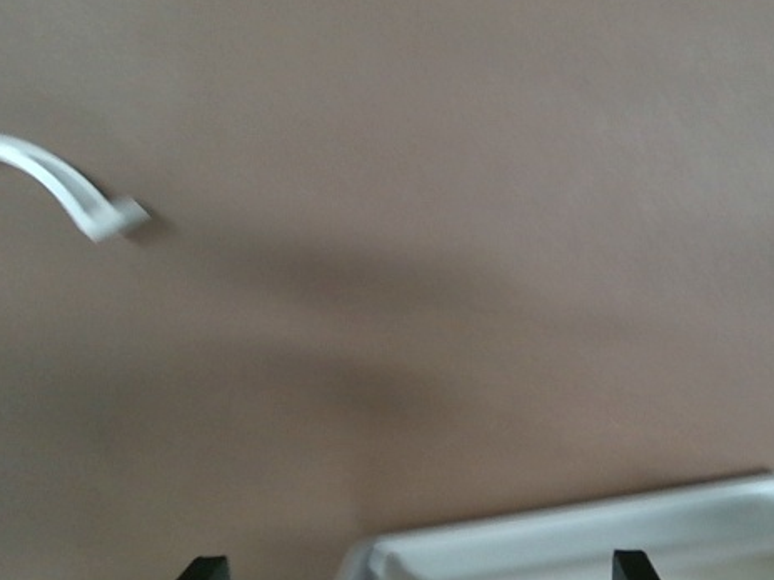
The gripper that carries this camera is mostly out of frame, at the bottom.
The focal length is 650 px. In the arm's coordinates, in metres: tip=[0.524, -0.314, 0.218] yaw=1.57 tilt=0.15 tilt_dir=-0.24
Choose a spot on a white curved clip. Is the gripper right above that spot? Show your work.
White curved clip: pixel (99, 215)
Spot straight below the gripper: (461, 340)
Offset right in the image ≈ -0.199 m
Offset up in the image ≈ 0.079 m
Image right, in the arm's axes = (cos(yaw), sin(yaw)) = (cos(1.57), sin(1.57)) = (0.001, 1.000)
Image up, in the arm's axes = (-sin(yaw), cos(yaw)) = (-1.000, 0.001)
Move = offset right × image right + offset up × image up = -0.199 × (0.001, 1.000) + 0.079 × (-1.000, 0.001) = (-0.079, -0.199) m
Goal = tip + move = (0.524, -0.314) + (-0.079, -0.199) = (0.445, -0.513) m
Length of the move = √((-0.079)² + (-0.199)²) = 0.214 m
Lined up (within 0.02 m)? 0.214 ≥ 0.02, so no
